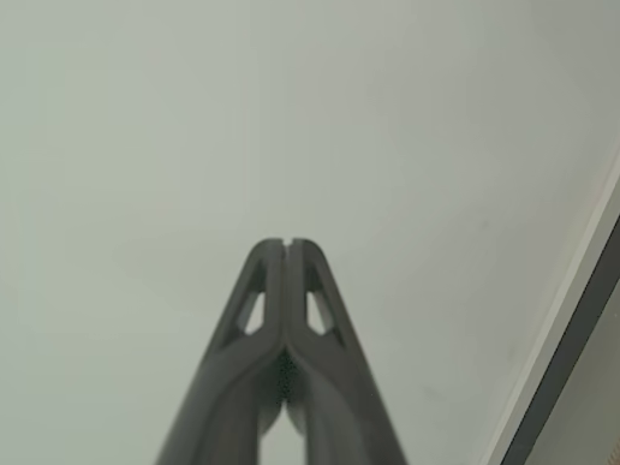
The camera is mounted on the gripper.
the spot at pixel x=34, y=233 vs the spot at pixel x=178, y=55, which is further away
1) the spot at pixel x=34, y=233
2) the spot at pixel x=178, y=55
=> 1
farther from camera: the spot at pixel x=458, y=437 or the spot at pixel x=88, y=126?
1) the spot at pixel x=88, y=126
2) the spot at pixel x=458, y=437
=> 2
